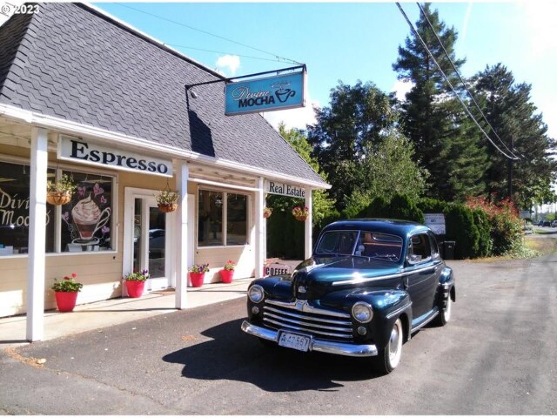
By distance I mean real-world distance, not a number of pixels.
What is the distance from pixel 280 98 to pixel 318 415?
642 centimetres

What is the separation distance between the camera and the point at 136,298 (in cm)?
886

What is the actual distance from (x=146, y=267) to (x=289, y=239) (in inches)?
488

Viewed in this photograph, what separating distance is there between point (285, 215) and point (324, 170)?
12.0 meters

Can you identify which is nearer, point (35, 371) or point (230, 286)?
point (35, 371)

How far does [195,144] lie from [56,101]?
2.77m

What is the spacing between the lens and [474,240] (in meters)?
19.5

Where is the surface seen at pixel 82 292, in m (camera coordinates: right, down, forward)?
(-3.77, 1.60, 8.26)

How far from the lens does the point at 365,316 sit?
4.46 metres

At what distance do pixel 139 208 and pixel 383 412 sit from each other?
24.1 feet

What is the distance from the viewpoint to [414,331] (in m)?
5.74

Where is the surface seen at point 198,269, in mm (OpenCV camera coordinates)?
(-2010, 1509, 10773)

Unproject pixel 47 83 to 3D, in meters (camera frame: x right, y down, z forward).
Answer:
(-3.39, -1.83, 6.29)

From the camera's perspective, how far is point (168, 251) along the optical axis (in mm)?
10320

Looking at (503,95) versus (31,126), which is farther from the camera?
(503,95)

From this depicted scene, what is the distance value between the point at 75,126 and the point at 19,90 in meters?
0.79

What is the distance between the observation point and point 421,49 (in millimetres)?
34656

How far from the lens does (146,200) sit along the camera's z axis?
31.9 ft

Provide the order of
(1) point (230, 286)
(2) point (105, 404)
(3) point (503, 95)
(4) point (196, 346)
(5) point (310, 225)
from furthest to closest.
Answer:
1. (3) point (503, 95)
2. (5) point (310, 225)
3. (1) point (230, 286)
4. (4) point (196, 346)
5. (2) point (105, 404)

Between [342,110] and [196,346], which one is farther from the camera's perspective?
[342,110]

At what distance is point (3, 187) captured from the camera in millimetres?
7137

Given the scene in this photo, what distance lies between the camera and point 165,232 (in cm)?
1030

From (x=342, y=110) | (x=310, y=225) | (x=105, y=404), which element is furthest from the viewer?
(x=342, y=110)
